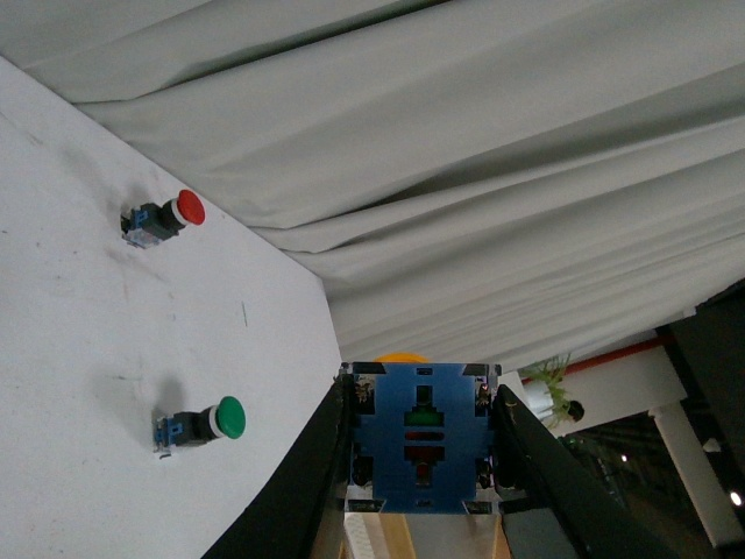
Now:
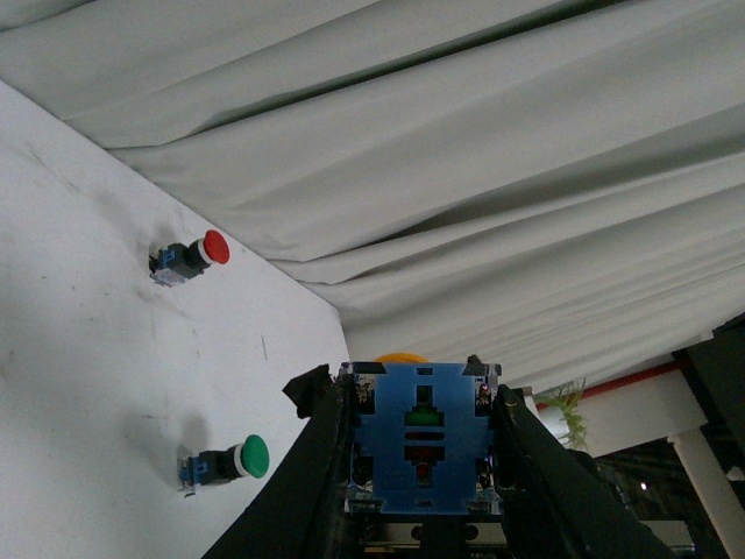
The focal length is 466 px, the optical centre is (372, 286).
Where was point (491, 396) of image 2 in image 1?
on the gripper
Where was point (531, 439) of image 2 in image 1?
on the gripper
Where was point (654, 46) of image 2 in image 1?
out of view
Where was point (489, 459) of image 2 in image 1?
on the gripper
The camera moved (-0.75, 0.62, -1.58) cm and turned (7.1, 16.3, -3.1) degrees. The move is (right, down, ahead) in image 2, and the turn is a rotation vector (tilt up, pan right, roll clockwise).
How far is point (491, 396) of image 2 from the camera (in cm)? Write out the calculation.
Match in image 1: it moves with the camera, so can't triangulate
Depth by eye ≈ 9.4 cm
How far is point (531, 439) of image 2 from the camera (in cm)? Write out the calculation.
Match in image 1: it moves with the camera, so can't triangulate
Depth by eye ≈ 8.0 cm
